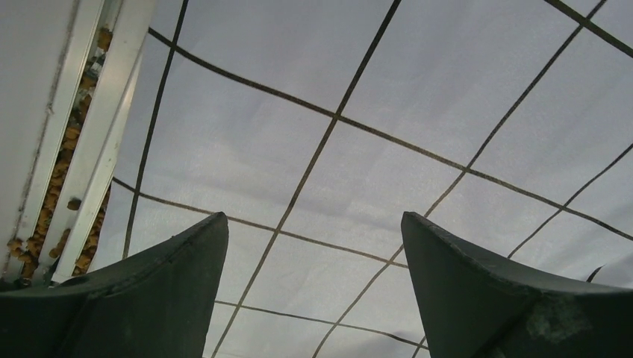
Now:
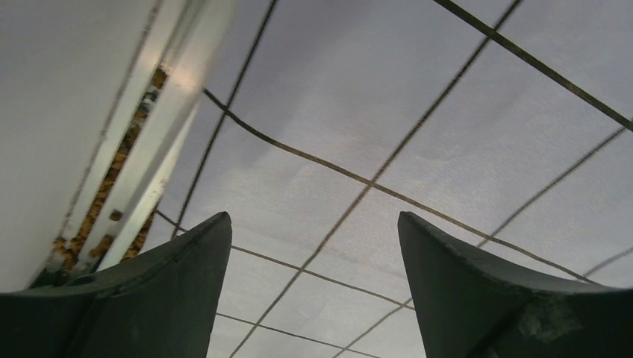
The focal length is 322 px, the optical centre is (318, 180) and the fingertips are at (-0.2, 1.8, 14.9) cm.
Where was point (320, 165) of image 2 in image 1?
[280, 99]
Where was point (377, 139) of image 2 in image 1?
[336, 61]
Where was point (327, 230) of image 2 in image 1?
[298, 178]
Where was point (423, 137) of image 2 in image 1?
[382, 55]
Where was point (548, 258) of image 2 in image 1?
[527, 187]
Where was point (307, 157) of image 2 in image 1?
[265, 90]
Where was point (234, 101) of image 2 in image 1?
[180, 34]
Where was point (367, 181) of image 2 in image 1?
[332, 114]
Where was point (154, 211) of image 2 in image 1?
[111, 181]
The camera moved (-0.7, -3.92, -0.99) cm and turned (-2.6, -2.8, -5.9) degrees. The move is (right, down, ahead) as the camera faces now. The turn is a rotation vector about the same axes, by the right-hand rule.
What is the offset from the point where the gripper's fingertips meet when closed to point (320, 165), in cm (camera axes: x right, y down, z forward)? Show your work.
Match in image 1: (280, 99)
Lens distortion: small
Without the rotation = (280, 99) rotated by (2.6, 2.8, 5.9) degrees = (305, 81)
Parallax in y = 81 - 165 = -84 px
Pixels from centre = 81 - 180 = -99 px
Depth = (focal length × move down - pixels from centre × move ahead) / parallax = (322 × (-3.92) - (-99) × (-0.99)) / (-84) = (-1262.24 - 98.01) / (-84) = -1360.25 / (-84) = 16.2 cm
Right of the camera = (x - centre x) × depth / focal length = (320 - 318) × 16.2 / 322 = 0.1 cm
Down from the camera = (y - centre y) × depth / focal length = (165 - 180) × 16.2 / 322 = -0.8 cm
From the fingertips = (right, down, depth) - fingertips = (0.1, -0.8, 16.2) - (-0.2, 1.8, 14.9) = (0.3, -2.6, 1.3) cm
Would the fingertips close on that exact spot? no
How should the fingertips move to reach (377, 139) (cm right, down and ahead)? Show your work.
Match in image 1: (336, 61)
Lens distortion: small
Without the rotation = (336, 61) rotated by (2.6, 2.8, 5.9) degrees = (365, 47)
Parallax in y = 47 - 139 = -92 px
Pixels from centre = 47 - 180 = -133 px
Depth = (focal length × move down - pixels from centre × move ahead) / parallax = (322 × (-3.92) - (-133) × (-0.99)) / (-92) = (-1262.24 - 131.67) / (-92) = -1393.91 / (-92) = 15.2 cm
Right of the camera = (x - centre x) × depth / focal length = (377 - 318) × 15.2 / 322 = 2.8 cm
Down from the camera = (y - centre y) × depth / focal length = (139 - 180) × 15.2 / 322 = -1.9 cm
From the fingertips = (right, down, depth) - fingertips = (2.8, -1.9, 15.2) - (-0.2, 1.8, 14.9) = (3.0, -3.7, 0.3) cm
Would the fingertips close on that exact spot? no
